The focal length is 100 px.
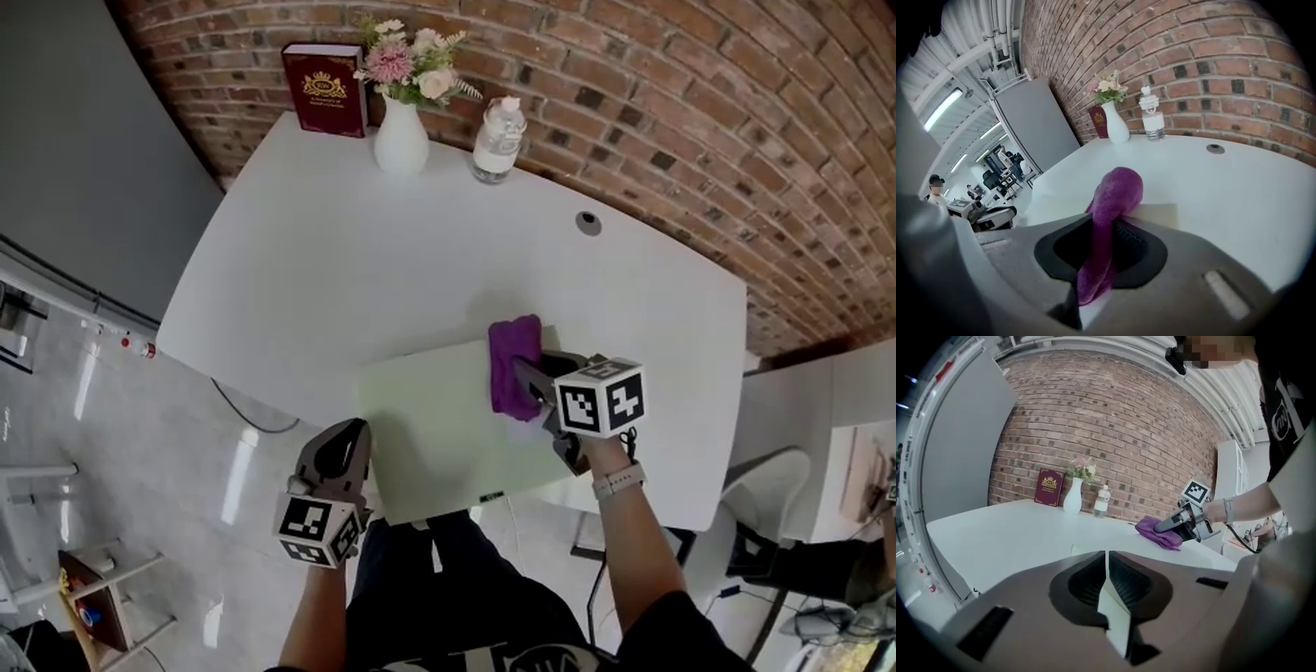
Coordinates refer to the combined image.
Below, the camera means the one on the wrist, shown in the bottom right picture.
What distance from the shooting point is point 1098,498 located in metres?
0.603

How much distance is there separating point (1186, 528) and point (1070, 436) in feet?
2.607

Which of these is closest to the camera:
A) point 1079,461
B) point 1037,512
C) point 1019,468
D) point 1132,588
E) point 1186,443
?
point 1132,588

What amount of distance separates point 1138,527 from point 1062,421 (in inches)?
31.95

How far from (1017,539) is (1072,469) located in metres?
0.423

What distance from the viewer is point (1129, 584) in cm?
7.1

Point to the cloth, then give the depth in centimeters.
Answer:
[1159,532], 26.4 centimeters

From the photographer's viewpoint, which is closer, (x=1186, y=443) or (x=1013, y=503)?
(x=1013, y=503)

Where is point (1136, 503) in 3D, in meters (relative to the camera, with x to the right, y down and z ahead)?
(0.234, 0.004, 0.724)

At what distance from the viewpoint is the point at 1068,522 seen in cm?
41.6

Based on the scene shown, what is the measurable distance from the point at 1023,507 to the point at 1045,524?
213mm

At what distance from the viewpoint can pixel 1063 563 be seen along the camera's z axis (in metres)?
0.071

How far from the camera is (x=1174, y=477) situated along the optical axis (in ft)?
2.455

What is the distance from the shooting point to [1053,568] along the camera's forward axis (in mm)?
61

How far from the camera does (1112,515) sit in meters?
0.706

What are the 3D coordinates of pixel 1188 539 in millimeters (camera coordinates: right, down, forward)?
(256, 113, 243)

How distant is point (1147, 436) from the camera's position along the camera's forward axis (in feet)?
2.159

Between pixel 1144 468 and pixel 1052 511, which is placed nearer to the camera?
pixel 1052 511
